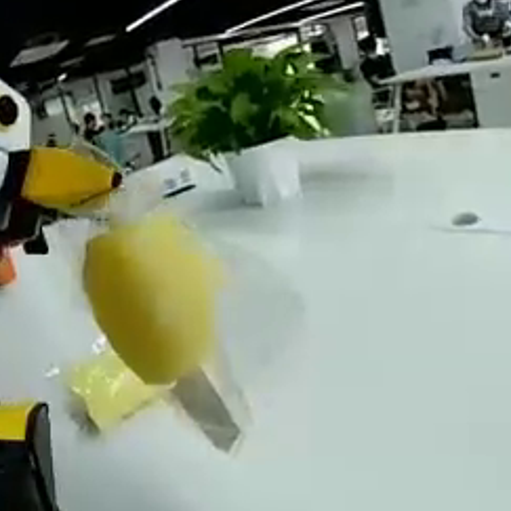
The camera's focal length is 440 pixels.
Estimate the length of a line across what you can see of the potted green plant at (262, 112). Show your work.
Real size ≈ 27.9 cm
Opposite edges: (223, 161), (309, 55)
Size in pixels = √((309 - 223)² + (161 - 55)²) = 136 px
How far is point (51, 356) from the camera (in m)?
0.511
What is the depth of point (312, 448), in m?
0.303
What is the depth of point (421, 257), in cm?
54.9
